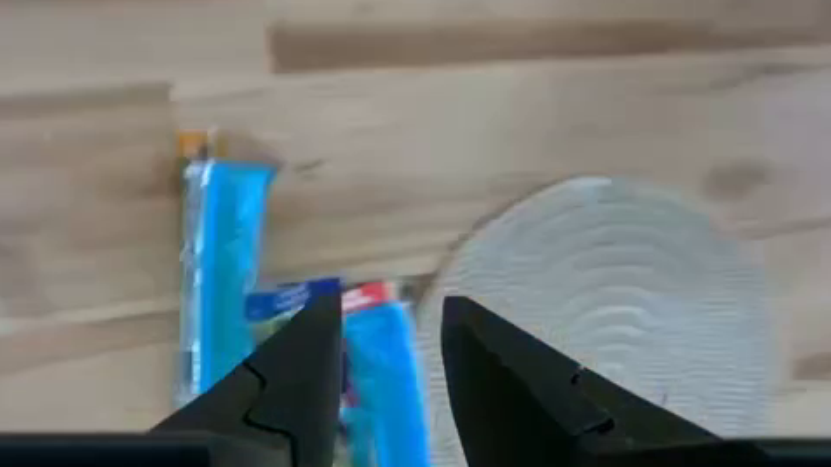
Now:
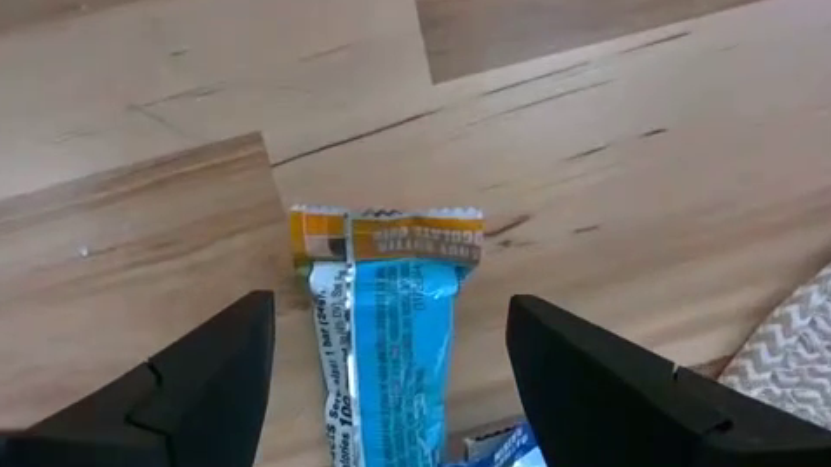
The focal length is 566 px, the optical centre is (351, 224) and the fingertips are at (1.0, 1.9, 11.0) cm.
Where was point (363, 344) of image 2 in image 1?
[208, 205]
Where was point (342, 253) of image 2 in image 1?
[204, 155]
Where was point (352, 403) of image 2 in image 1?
[198, 240]
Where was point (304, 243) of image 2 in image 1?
[183, 149]
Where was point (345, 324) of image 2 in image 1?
[199, 192]
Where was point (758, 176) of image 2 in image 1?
[455, 163]
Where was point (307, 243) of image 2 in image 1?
[185, 149]
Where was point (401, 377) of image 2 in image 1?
[228, 227]
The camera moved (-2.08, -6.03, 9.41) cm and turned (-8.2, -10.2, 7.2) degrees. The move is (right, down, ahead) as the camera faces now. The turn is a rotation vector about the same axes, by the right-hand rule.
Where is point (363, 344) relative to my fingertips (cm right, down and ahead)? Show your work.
Same point in image 1: (208, 205)
Lens distortion: small
Without the rotation = (208, 205) rotated by (8.2, 10.2, -7.2) degrees = (304, 136)
Parallax in y = 136 - 344 = -208 px
Pixels from centre = 136 - 224 = -88 px
Depth = (focal length · move down - pixels from centre · move ahead) / parallax = (566 · (-6.03) - (-88) · 9.41) / (-208) = (-3412.98 - (-828.08)) / (-208) = -2584.9 / (-208) = 12.4 cm
Right of the camera = (x - centre x) · depth / focal length = (363 - 351) · 12.4 / 566 = 0.3 cm
Down from the camera = (y - centre y) · depth / focal length = (344 - 224) · 12.4 / 566 = 2.6 cm
From the fingertips = (right, down, depth) - fingertips = (0.3, 2.6, 12.4) - (1.0, 1.9, 11.0) = (-0.7, 0.7, 1.4) cm
Between the fingers? maybe
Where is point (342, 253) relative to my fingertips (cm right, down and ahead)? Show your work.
Same point in image 1: (204, 155)
Lens distortion: small
Without the rotation = (204, 155) rotated by (8.2, 10.2, -7.2) degrees = (293, 87)
Parallax in y = 87 - 253 = -166 px
Pixels from centre = 87 - 224 = -137 px
Depth = (focal length · move down - pixels from centre · move ahead) / parallax = (566 · (-6.03) - (-137) · 9.41) / (-166) = (-3412.98 - (-1289.17)) / (-166) = -2123.81 / (-166) = 12.8 cm
Right of the camera = (x - centre x) · depth / focal length = (342 - 351) · 12.8 / 566 = -0.2 cm
Down from the camera = (y - centre y) · depth / focal length = (253 - 224) · 12.8 / 566 = 0.7 cm
From the fingertips = (right, down, depth) - fingertips = (-0.2, 0.7, 12.8) - (1.0, 1.9, 11.0) = (-1.2, -1.2, 1.8) cm
Between the fingers? no
